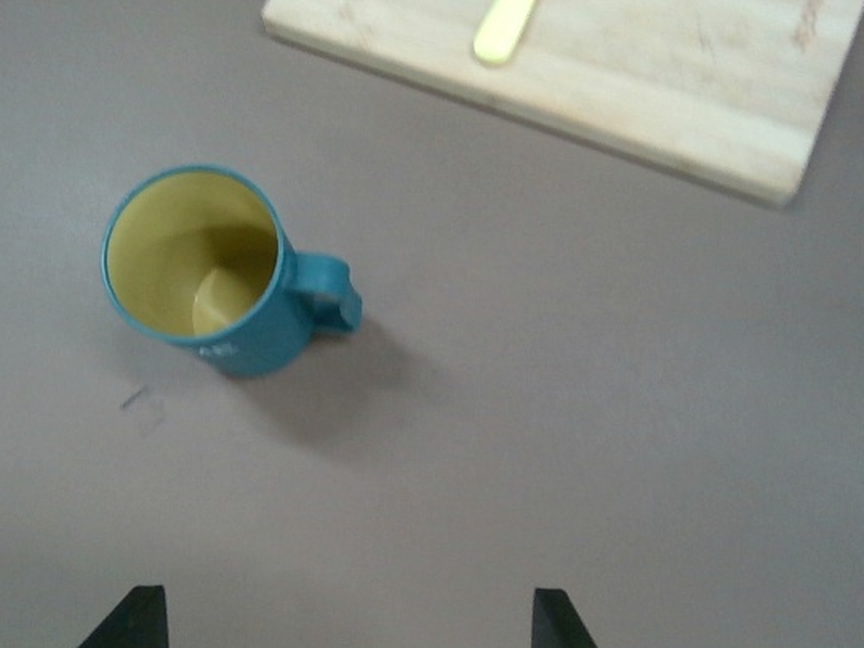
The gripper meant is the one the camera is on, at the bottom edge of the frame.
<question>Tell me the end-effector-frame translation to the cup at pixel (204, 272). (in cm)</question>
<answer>Left 9.8 cm, up 11.3 cm and forward 20.7 cm.</answer>
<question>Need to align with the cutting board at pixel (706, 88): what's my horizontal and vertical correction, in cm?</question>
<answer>Right 19.0 cm and up 21.7 cm.</answer>
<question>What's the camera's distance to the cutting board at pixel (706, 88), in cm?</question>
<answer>34.9 cm.</answer>
